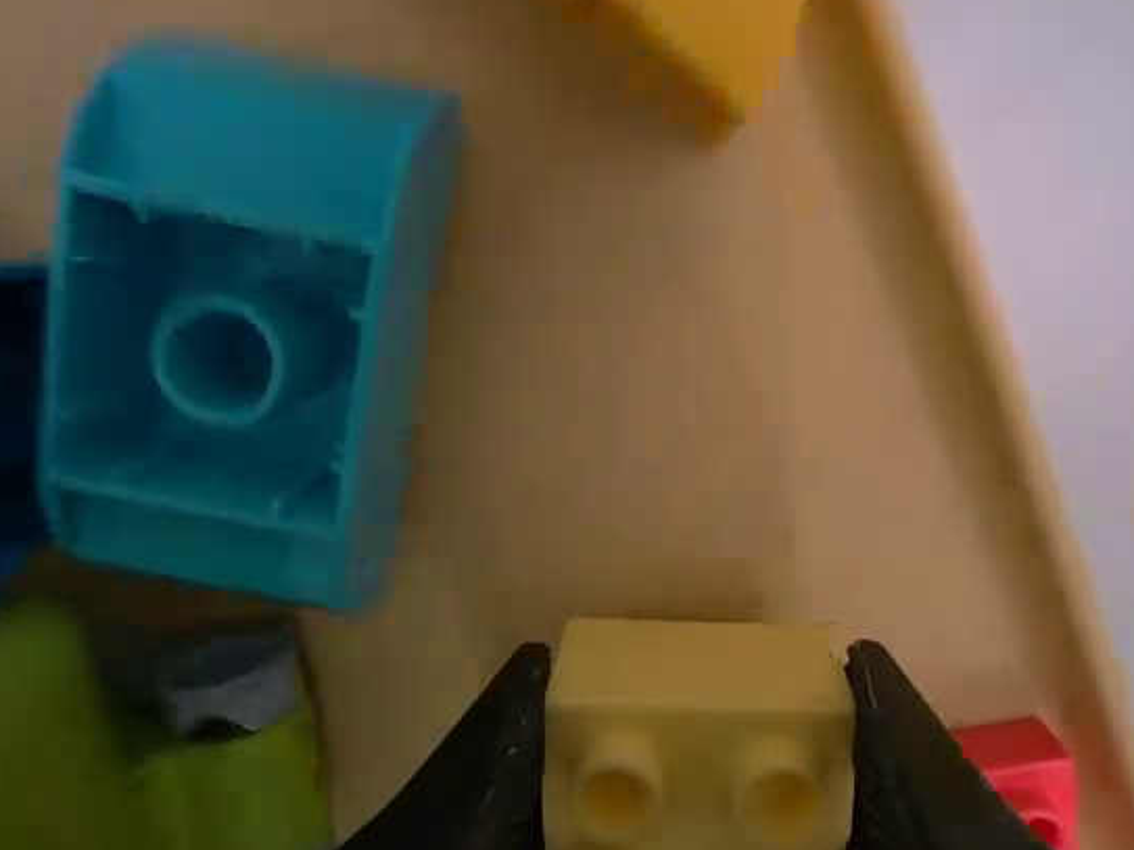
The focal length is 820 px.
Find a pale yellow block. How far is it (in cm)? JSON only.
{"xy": [696, 736], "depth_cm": 8.3}
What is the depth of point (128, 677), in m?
0.108
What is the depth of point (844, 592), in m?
0.114
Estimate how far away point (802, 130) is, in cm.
10.0
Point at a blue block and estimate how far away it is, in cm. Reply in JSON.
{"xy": [19, 285], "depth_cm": 8.5}
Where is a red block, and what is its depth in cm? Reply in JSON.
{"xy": [1022, 757], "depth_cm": 11.1}
